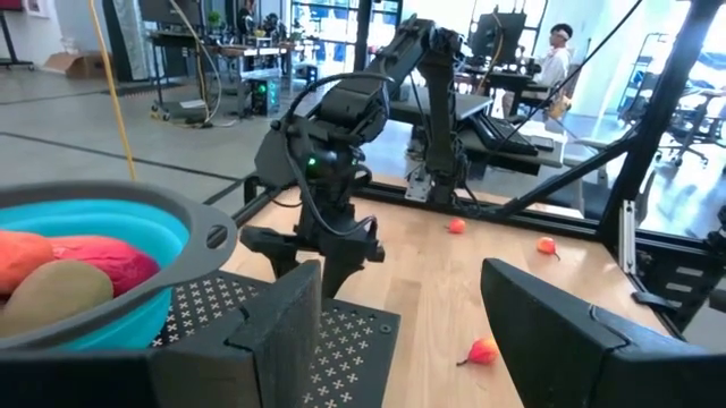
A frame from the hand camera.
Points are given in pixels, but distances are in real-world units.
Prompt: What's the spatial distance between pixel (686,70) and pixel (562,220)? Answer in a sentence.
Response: Measured in 3D, the distance from pixel (686,70) to pixel (562,220) is 35.6 cm.

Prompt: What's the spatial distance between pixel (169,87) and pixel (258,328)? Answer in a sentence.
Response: Measured in 3D, the distance from pixel (169,87) to pixel (258,328) is 614.5 cm.

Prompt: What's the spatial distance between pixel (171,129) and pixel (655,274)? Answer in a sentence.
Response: Measured in 3D, the distance from pixel (171,129) to pixel (655,274) is 440.9 cm.

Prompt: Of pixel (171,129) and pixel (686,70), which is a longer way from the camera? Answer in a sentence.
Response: Between pixel (686,70) and pixel (171,129), the one that lies farther from the camera is pixel (171,129).

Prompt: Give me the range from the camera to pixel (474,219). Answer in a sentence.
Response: In this image, the depth of pixel (474,219) is roughly 83.0 cm.

